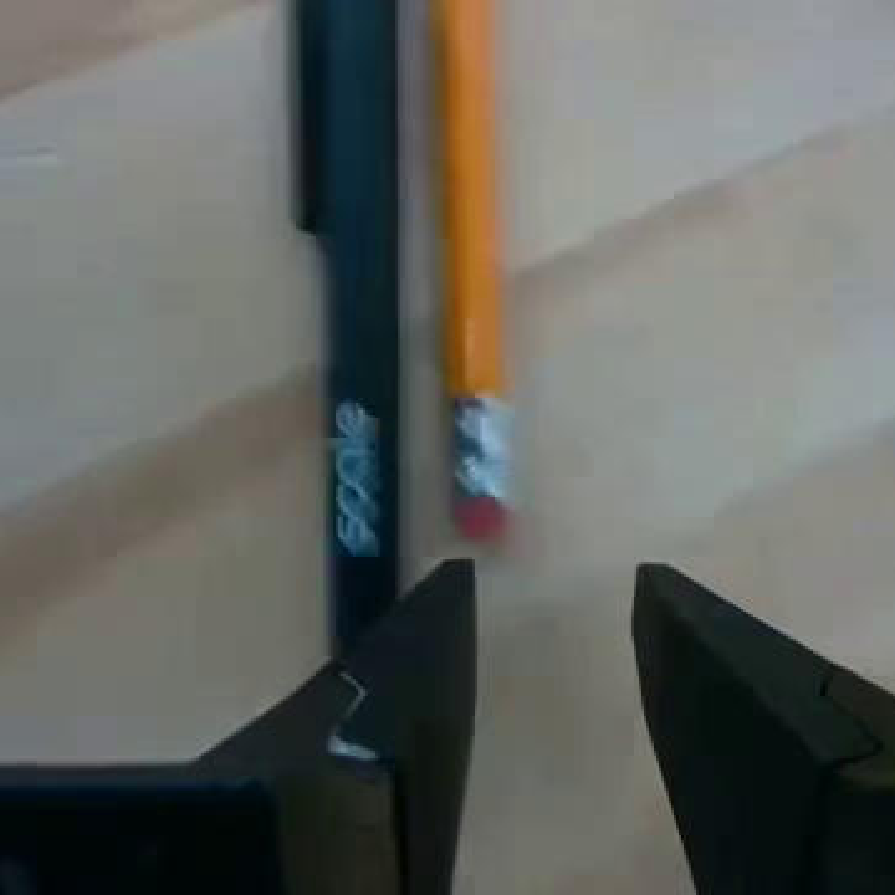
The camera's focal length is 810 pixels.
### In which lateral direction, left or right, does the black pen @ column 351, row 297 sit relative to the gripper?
Left.

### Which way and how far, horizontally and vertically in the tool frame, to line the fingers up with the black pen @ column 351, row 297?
2.8 centimetres to the left, 3.9 centimetres up.

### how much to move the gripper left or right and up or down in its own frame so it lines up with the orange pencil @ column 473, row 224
1.1 centimetres to the left, 4.8 centimetres up.

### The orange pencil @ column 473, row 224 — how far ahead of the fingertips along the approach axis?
1.7 centimetres.

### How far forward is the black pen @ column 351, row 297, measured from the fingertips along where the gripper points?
1.2 centimetres.

